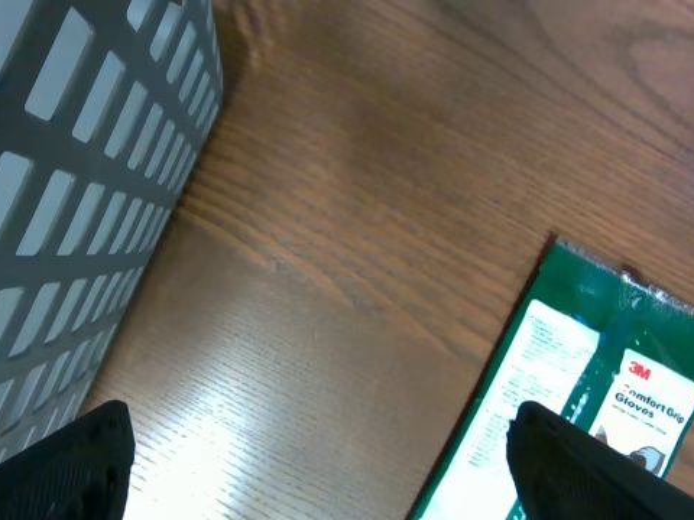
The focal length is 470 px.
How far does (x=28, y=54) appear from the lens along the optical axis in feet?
0.32

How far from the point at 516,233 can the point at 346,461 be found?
197 mm

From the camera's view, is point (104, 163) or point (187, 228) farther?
point (187, 228)

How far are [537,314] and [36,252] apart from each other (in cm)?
29.3

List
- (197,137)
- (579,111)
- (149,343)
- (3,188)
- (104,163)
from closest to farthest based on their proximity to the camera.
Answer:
(3,188) < (104,163) < (197,137) < (149,343) < (579,111)

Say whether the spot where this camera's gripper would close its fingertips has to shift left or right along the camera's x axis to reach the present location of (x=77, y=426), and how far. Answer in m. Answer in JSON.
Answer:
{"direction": "left", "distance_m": 0.039}

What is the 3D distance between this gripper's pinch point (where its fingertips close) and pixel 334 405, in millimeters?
237

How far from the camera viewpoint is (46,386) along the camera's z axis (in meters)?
0.19

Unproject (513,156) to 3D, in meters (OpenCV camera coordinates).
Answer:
(0.116, -0.072, 0.335)

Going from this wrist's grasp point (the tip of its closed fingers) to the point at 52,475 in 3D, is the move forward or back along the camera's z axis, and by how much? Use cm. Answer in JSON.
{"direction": "back", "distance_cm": 2.9}

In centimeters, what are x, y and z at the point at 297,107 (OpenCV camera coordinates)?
(-3.5, -10.6, 32.4)

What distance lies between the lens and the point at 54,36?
101 millimetres

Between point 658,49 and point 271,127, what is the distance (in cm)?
28.2

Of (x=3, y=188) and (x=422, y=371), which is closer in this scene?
(x=3, y=188)

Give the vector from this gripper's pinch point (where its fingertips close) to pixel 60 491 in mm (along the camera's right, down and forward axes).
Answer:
(-37, 1, -27)

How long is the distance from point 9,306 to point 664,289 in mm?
384

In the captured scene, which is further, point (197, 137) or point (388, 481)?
point (388, 481)

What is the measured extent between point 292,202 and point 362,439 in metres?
0.17

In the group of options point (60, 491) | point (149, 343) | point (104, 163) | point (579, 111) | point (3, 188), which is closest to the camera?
point (60, 491)

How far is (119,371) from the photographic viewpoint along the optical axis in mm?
313

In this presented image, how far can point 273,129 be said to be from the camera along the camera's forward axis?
0.32 metres

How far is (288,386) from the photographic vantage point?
1.051 ft

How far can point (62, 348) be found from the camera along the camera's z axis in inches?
7.62

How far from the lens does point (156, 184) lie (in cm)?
22.0

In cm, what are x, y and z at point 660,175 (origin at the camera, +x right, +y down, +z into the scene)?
(22.1, -6.0, 34.2)

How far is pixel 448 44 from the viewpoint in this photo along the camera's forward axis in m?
0.33

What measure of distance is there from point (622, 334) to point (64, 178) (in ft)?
1.11
